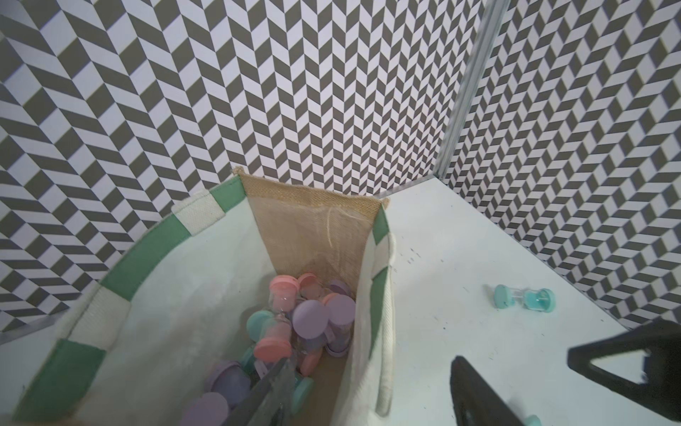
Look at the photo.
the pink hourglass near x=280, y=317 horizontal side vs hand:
left
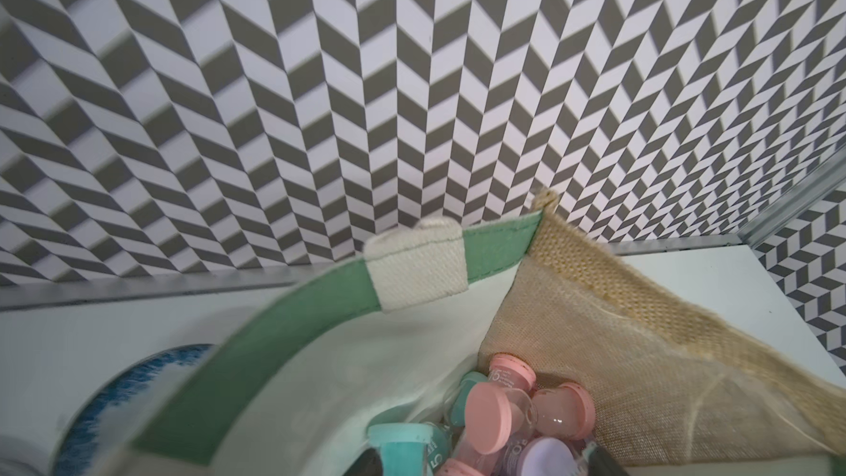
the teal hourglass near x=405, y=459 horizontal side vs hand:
left
